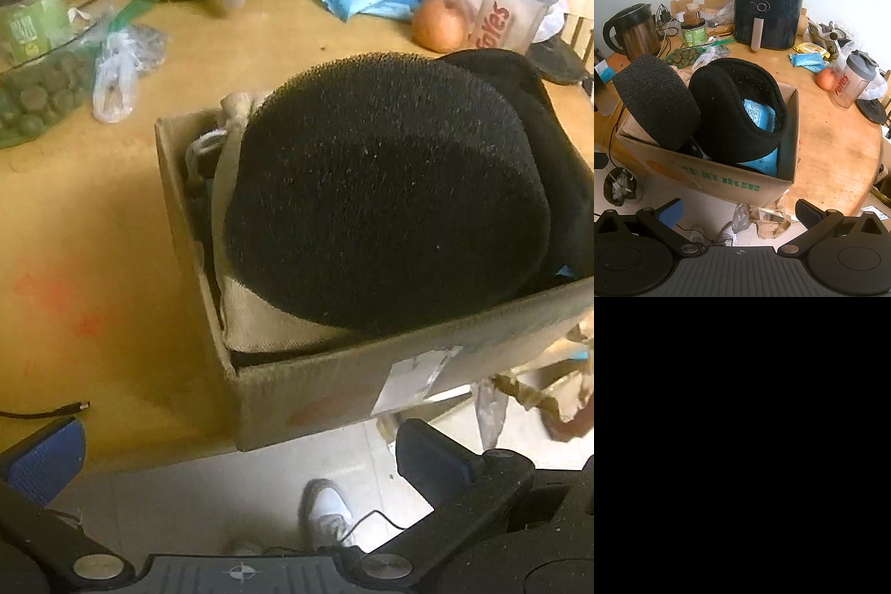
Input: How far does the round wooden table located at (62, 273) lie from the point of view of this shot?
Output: In camera coordinates, the round wooden table located at (62, 273) has a depth of 37.3 cm.
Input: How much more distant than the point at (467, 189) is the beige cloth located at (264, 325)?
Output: With the point at (467, 189) set to zero depth, the beige cloth located at (264, 325) sits at 6.4 cm.
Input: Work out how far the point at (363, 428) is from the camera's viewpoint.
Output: The point at (363, 428) lies at roughly 106.1 cm from the camera.
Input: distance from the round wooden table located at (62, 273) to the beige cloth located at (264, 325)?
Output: The real-world distance between the round wooden table located at (62, 273) and the beige cloth located at (264, 325) is approximately 25.0 cm.
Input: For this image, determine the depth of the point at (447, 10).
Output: Along the camera's viewing axis, the point at (447, 10) is 51.3 cm out.
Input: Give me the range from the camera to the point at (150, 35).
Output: The distance between the lens and the point at (150, 35) is 50.3 cm.
